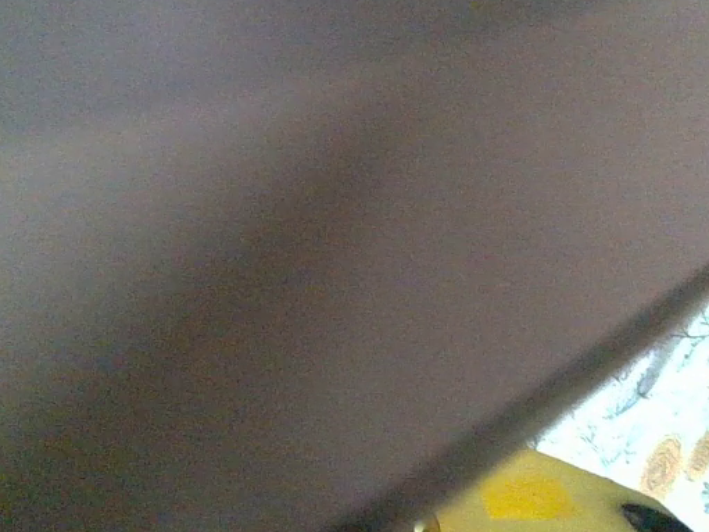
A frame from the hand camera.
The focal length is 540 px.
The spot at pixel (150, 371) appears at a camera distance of 4.0 inches.
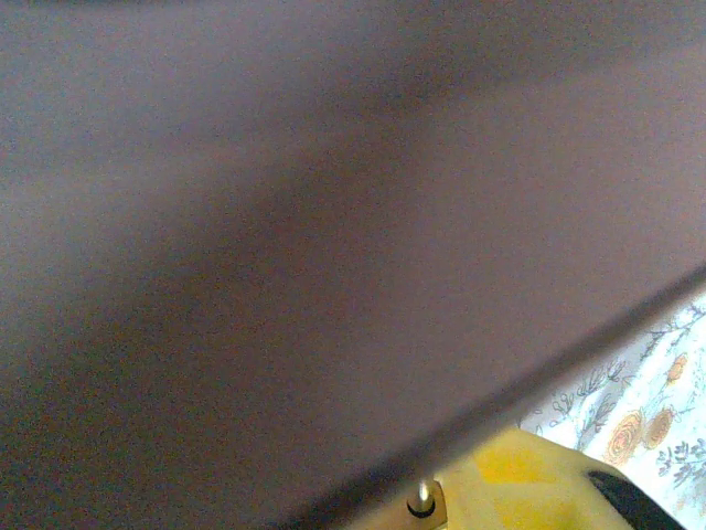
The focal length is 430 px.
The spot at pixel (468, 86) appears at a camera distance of 4.7 inches.
